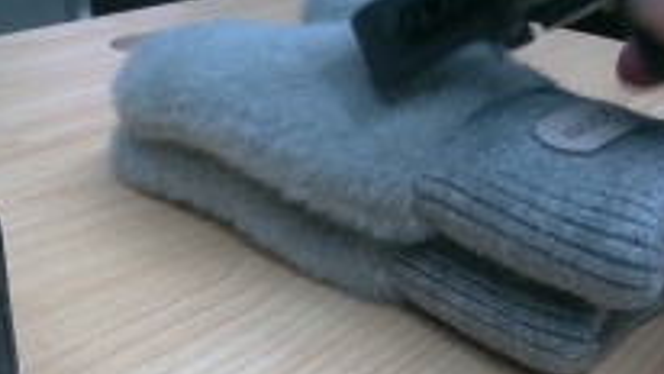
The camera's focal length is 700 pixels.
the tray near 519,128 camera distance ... Not in view.
estimated depth of the surface at 456,340 ... 21cm.
camera-to-surface at 356,133 distance ... 21cm.
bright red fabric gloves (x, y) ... Can't see any bright red fabric gloves.
gloves (x, y) ... 439,172
